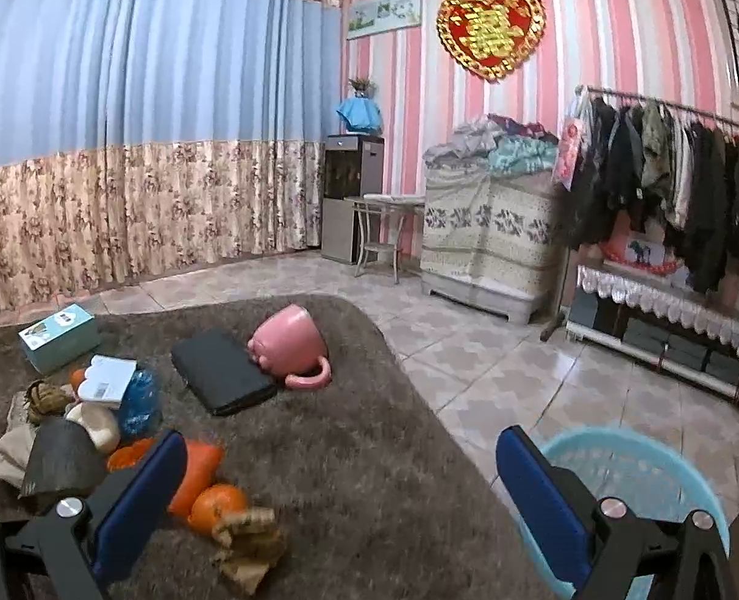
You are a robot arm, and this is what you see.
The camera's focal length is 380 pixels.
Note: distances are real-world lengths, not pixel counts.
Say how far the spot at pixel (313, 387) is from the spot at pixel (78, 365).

33 centimeters

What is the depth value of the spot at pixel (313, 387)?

40 centimeters

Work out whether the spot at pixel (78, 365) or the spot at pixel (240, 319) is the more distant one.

The spot at pixel (240, 319)

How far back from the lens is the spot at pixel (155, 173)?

212 centimeters

